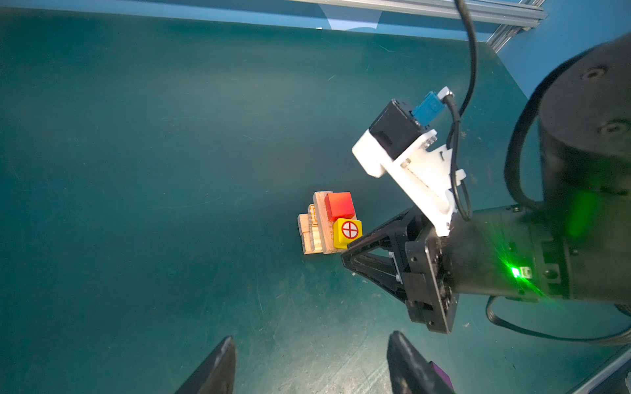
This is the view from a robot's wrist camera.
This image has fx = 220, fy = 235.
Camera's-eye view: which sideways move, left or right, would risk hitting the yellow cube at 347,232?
Right.
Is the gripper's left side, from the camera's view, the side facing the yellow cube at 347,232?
No.
